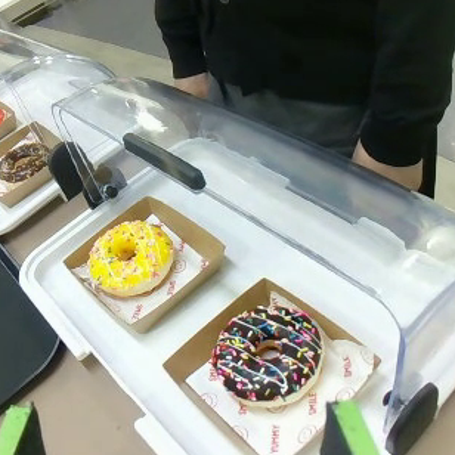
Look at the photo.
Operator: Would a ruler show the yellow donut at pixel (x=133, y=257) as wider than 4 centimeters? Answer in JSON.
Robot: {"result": true}
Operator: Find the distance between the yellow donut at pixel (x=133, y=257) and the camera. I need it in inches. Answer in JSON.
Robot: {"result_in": 22.1}
